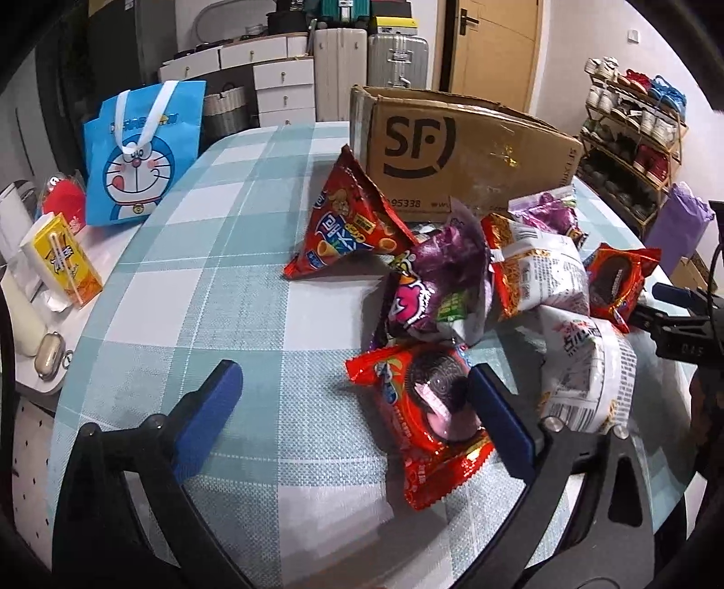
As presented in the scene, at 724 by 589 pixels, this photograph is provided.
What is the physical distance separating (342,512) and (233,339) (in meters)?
0.142

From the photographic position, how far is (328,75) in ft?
4.947

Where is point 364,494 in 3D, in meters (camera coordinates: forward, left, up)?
(0.124, -0.005, -0.117)

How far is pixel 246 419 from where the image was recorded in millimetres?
153

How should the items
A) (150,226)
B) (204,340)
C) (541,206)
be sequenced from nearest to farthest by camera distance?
1. (204,340)
2. (541,206)
3. (150,226)

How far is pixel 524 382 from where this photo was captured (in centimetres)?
16.7

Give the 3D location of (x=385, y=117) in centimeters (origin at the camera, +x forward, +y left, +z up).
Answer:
(20.1, -2.6, 13.9)

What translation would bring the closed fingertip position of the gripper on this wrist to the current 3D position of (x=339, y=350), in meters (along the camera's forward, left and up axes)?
(0.060, 0.010, -0.011)

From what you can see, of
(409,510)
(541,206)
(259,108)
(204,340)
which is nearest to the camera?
(409,510)

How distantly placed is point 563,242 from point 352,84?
1954mm

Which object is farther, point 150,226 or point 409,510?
point 150,226

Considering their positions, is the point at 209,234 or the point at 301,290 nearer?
the point at 301,290

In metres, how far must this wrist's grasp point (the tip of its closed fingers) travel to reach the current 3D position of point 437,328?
0.045

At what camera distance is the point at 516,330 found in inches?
7.75

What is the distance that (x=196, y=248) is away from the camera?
26.5 cm

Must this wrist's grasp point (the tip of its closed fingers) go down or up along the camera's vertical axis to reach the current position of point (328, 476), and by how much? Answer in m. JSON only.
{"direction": "down", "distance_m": 0.074}

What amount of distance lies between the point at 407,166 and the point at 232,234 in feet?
0.636

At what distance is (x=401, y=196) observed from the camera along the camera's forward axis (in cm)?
25.8

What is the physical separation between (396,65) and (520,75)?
4.587 ft

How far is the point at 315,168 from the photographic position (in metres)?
0.392

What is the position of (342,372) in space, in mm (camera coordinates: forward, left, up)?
(179, 8, -58)

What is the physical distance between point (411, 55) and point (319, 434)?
83.40 inches

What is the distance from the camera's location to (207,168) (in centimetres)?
41.3

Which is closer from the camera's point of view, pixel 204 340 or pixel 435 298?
pixel 435 298

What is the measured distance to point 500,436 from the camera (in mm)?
77

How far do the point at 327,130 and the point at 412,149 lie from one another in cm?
39.1

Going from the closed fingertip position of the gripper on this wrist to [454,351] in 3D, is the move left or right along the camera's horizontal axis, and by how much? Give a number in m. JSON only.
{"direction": "right", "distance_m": 0.055}
